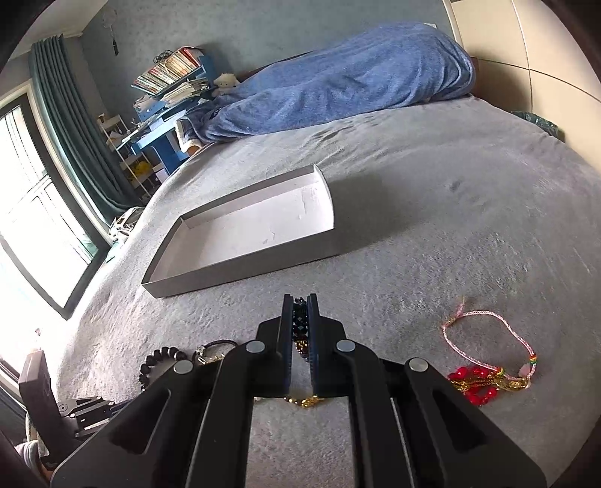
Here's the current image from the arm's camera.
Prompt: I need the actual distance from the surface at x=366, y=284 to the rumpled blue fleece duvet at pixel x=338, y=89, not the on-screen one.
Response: 856 mm.

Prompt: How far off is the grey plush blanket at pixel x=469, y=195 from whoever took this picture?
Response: 251 mm.

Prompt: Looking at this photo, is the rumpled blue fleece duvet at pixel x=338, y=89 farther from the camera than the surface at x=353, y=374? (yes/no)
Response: Yes.

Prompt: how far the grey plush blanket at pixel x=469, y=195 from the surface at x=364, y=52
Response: 911 mm.

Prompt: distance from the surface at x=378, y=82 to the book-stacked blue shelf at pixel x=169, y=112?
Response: 1288 mm.

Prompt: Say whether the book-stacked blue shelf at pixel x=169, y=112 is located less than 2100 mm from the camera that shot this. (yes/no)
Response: Yes.

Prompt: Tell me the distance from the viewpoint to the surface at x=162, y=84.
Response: 1222 mm.

